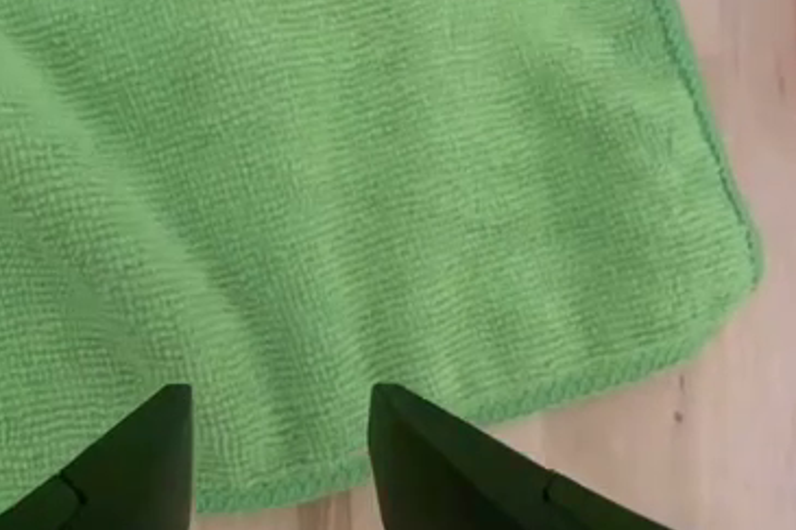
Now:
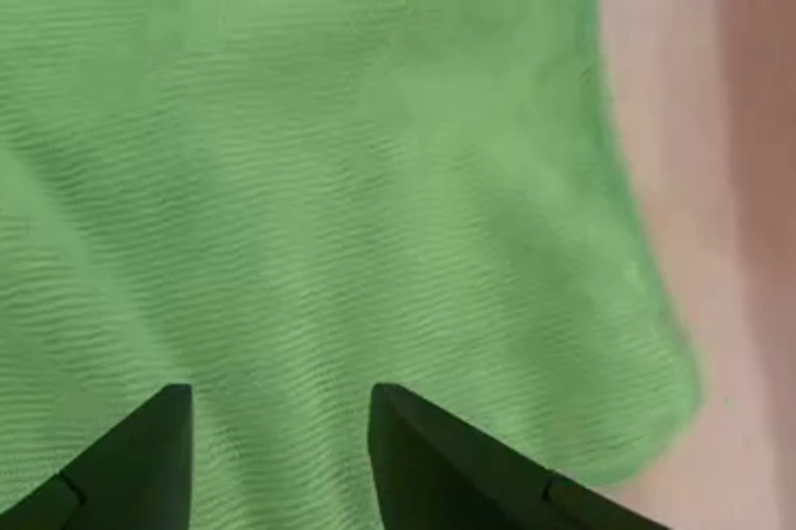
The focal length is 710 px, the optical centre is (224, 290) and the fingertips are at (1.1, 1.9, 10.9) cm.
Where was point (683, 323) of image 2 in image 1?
[741, 193]
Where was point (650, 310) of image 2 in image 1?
[704, 180]
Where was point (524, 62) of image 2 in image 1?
out of view
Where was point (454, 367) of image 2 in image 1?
[489, 252]
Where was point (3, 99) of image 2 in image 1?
out of view
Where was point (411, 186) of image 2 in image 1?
[438, 58]
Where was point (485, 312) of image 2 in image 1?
[521, 193]
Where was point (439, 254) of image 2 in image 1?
[471, 131]
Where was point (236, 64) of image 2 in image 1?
out of view
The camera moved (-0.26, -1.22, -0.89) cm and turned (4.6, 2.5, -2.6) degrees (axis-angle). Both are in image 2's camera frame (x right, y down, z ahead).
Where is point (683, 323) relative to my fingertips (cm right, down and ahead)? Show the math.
In image 1: (741, 193)
Lens distortion: small
Without the rotation = (741, 193) rotated by (-4.6, -2.5, 2.6) degrees = (694, 275)
Disparity in y = 275 - 323 = -48 px
Pixels from centre = 275 - 290 = -15 px
Depth = (focal length × move down - pixels from centre × move ahead) / disparity = (710 × (-1.22) - (-15) × (-0.89)) / (-48) = (-866.2 - 13.35) / (-48) = -879.55 / (-48) = 18.3 cm
Right of the camera ≈ 12.0 cm
Down from the camera ≈ 0.9 cm
Offset = (right, down, depth) - fingertips = (12.0, 0.9, 18.3) - (1.1, 1.9, 10.9) = (10.9, -1.0, 7.4) cm
Is that point where the fingertips would close? no
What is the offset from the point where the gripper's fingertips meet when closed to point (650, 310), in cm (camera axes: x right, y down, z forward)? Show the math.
In image 1: (704, 180)
Lens distortion: small
Without the rotation = (704, 180) rotated by (-4.6, -2.5, 2.6) degrees = (660, 260)
Disparity in y = 260 - 310 = -50 px
Pixels from centre = 260 - 290 = -30 px
Depth = (focal length × move down - pixels from centre × move ahead) / disparity = (710 × (-1.22) - (-30) × (-0.89)) / (-50) = (-866.2 - 26.7) / (-50) = -892.9 / (-50) = 17.9 cm
Right of the camera = (x - centre x) × depth / focal length = (650 - 224) × 17.9 / 710 = 10.7 cm
Down from the camera = (y - centre y) × depth / focal length = (310 - 290) × 17.9 / 710 = 0.5 cm
Offset = (right, down, depth) - fingertips = (10.7, 0.5, 17.9) - (1.1, 1.9, 10.9) = (9.6, -1.4, 7.0) cm
Is that point where the fingertips would close? no
